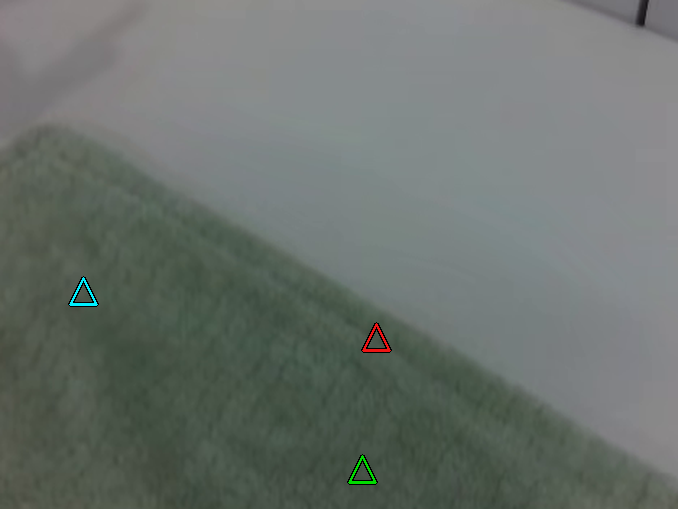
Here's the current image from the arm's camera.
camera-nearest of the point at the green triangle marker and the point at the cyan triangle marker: the point at the green triangle marker
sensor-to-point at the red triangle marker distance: 285 mm
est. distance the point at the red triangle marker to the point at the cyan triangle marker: 108 mm
